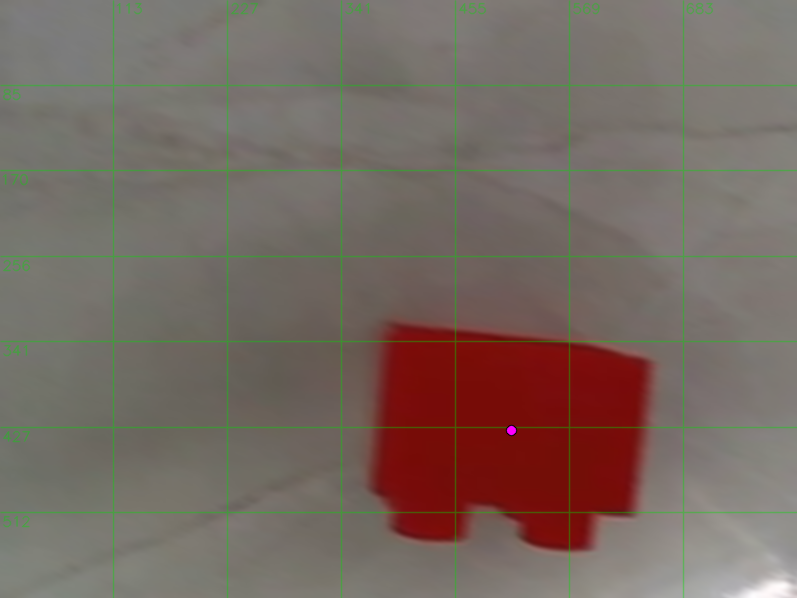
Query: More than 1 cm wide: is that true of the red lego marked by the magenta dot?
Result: yes
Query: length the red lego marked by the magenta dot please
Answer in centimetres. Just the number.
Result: 3.1
